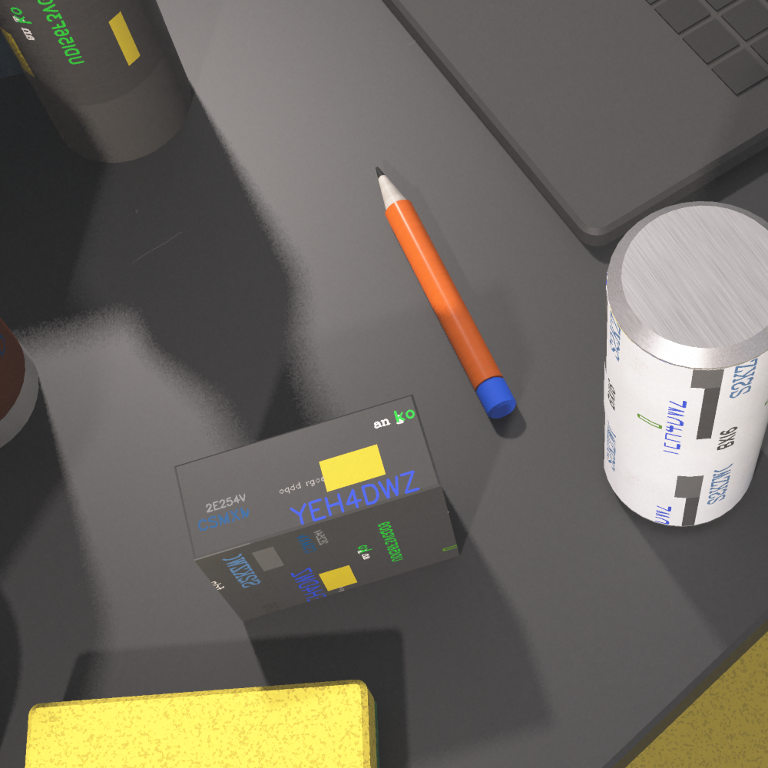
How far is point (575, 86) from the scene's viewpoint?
570mm

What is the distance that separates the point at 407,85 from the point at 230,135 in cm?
7.8

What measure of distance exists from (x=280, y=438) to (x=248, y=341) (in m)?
0.105

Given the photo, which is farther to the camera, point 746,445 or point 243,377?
point 243,377

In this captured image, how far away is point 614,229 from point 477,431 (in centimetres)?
9.5

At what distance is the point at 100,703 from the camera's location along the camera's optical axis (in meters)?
0.471

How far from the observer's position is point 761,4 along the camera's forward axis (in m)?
0.574

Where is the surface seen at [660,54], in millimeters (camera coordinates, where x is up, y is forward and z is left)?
(133, 571, -112)

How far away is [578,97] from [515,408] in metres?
0.134

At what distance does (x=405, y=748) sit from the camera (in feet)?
1.566

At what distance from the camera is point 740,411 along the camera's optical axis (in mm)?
411

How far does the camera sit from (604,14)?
1.914 ft

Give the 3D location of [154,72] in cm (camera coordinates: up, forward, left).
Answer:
(12.5, 56.7, 9.2)

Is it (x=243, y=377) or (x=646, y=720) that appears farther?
(x=243, y=377)

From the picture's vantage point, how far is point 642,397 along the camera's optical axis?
412 mm

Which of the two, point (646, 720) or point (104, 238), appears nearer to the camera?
point (646, 720)

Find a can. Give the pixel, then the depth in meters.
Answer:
[686, 361], 0.381 meters

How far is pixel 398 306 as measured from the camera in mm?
551
